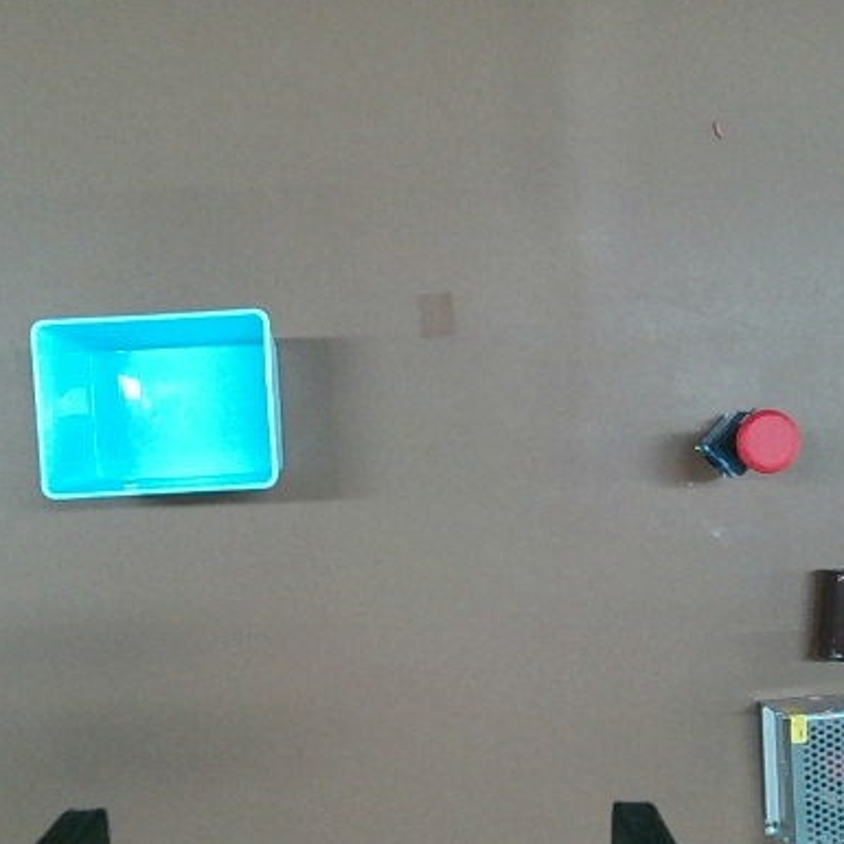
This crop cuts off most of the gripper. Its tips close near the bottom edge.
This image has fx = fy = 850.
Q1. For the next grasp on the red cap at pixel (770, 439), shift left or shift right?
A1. Right!

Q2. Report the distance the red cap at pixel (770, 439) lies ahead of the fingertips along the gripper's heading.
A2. 0.358 meters or so.

